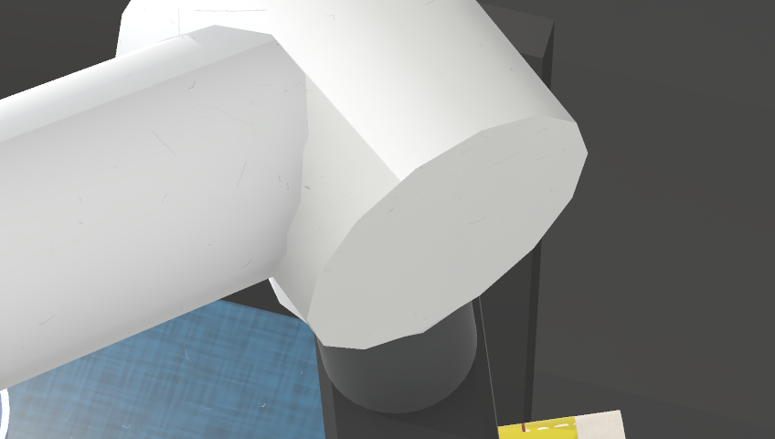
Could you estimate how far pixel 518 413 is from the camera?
161.9 centimetres

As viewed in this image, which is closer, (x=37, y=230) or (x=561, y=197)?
(x=37, y=230)

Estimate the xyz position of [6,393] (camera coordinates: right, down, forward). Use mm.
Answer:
(-155, 71, 1297)

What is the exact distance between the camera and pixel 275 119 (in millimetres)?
774

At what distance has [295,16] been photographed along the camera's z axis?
786 mm

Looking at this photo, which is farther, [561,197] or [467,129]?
[561,197]

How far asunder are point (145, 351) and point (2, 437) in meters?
0.135

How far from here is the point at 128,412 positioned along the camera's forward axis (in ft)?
4.576

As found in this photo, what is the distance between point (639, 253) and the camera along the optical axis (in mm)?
2127

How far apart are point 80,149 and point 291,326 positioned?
668 mm

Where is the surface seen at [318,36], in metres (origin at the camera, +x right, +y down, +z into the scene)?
(-0.017, -0.045, 0.783)

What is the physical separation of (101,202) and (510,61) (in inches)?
4.52

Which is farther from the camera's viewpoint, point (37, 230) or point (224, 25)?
point (224, 25)

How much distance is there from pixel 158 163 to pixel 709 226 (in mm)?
1406

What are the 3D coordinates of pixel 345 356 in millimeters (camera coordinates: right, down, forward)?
(-12, 39, 903)

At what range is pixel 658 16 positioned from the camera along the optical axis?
2.222 m

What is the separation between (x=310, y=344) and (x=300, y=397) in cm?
2.7

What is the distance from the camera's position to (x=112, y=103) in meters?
0.762

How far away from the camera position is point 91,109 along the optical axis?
0.759 meters

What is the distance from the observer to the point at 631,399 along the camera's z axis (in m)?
2.073
